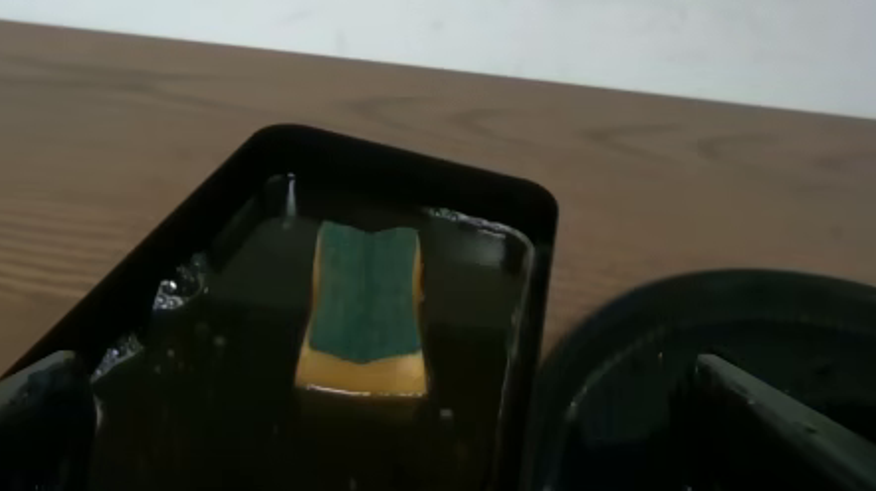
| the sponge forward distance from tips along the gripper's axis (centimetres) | 13.5 |
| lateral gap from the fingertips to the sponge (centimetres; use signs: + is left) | +1.0 |
